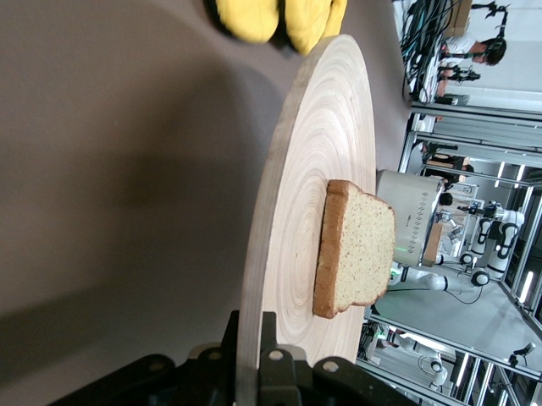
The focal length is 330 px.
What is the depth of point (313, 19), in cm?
27.2
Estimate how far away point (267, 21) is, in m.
0.239
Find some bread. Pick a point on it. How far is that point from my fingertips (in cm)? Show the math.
Where the fingertips would meet: pixel (253, 330), depth ≈ 16.4 cm
Bread: pixel (358, 227), depth ≈ 27.7 cm
Ahead = object depth − fingertip depth = 27.7 − 16.4 = 11.3 cm
Right of the fingertips ≈ 8.2 cm
Down from the fingertips ≈ -4.4 cm
Total distance = √(ahead² + right² + down²) = √(11.3² + 8.2² + (-4.4)²) = 14.6 cm
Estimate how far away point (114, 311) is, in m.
0.195
